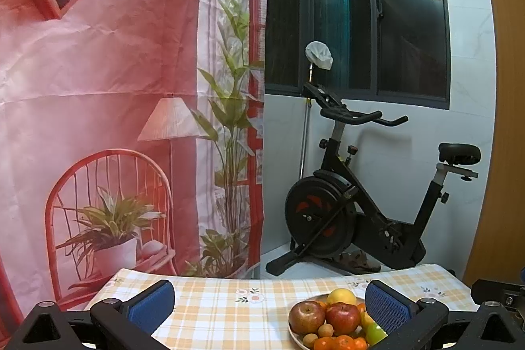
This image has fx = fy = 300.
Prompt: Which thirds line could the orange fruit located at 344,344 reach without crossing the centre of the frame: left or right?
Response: right

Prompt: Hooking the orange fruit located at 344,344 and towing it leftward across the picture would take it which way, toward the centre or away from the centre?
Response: toward the centre

